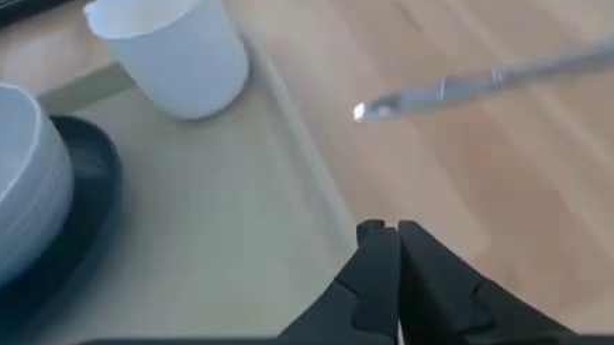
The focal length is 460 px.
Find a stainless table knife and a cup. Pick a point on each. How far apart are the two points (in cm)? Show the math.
Stainless table knife: pixel (611, 52), depth ≈ 31.9 cm
Cup: pixel (161, 4), depth ≈ 34.1 cm
Offset across the image ≈ 33.0 cm
Depth offset = 34.1 − 31.9 = 2.2 cm
Distance = √(offset across the image² + depth offset²) = √(33.0² + 2.2²) = 33.1 cm
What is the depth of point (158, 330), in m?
0.26
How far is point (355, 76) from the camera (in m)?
0.36
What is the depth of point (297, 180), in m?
0.31
